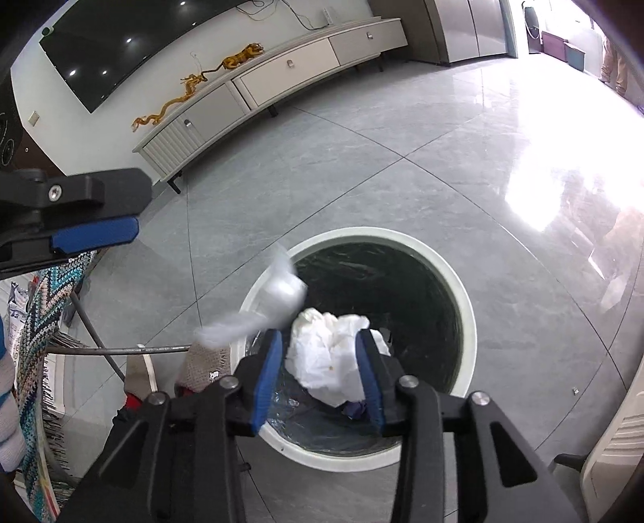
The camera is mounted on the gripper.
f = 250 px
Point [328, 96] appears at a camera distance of 45.7 inches.
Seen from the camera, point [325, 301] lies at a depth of 13.2 inches.
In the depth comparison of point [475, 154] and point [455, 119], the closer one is point [475, 154].
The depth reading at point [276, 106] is 53.5 inches.
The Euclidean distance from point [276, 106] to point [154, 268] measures 49.1 inches.
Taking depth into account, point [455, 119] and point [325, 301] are 34.7 inches apart.
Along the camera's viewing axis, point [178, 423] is 2.5 inches out.
